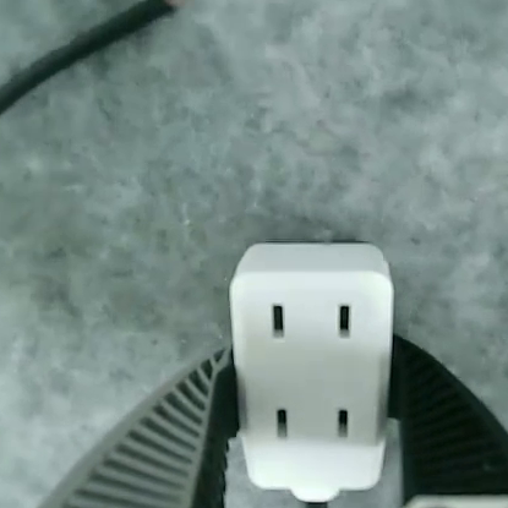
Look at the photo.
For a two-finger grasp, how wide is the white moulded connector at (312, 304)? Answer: 2.9 centimeters
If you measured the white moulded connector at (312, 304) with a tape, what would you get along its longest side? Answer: 5.4 centimeters
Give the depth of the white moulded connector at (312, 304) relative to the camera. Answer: 10.1 centimeters
